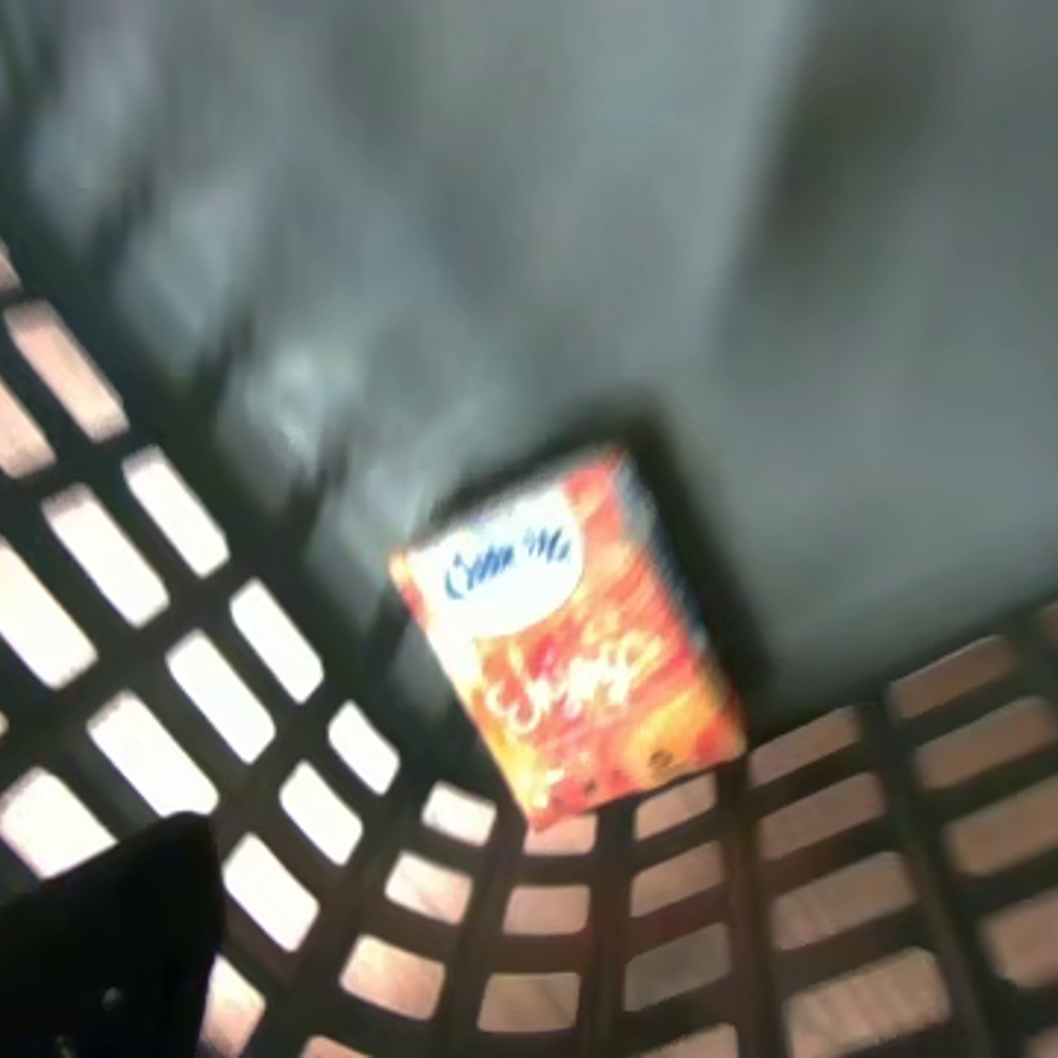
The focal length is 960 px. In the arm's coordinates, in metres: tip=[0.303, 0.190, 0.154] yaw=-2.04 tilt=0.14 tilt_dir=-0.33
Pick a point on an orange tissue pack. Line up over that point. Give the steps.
Orange tissue pack: at (539, 586)
Going straight down, the gripper lands at: (652, 520)
Error right in the image ≈ -0.023 m
Error up in the image ≈ -0.012 m
Image right, in the arm's axes = (cos(yaw), sin(yaw)) = (cos(-2.04), sin(-2.04)) = (-0.452, -0.892)
Image up, in the arm's axes = (-sin(yaw), cos(yaw)) = (0.892, -0.452)
Move = error right · image right + error up · image up = -0.023 · (-0.452, -0.892) + (-0.012) · (0.892, -0.452) = (0.000, 0.026) m
Target = tip + move = (0.303, 0.190) + (0.000, 0.026) = (0.303, 0.216) m
Length of the move = √(0.000² + 0.026²) = 0.026 m
Already lined up (within 0.02 m)? 0.026 ≥ 0.02, so no
